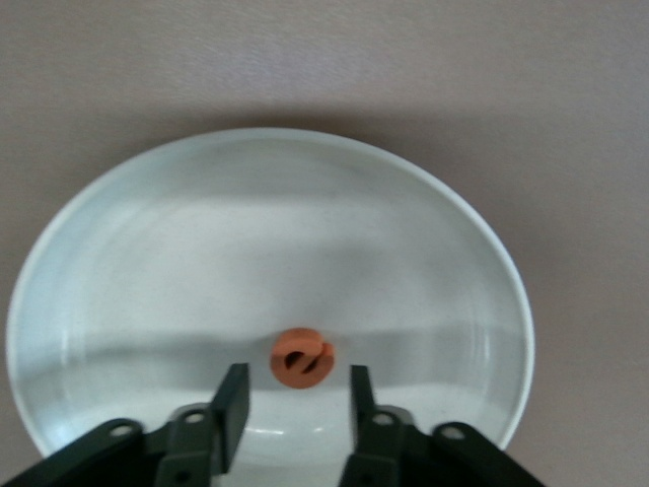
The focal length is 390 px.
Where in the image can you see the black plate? not in frame
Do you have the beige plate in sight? yep
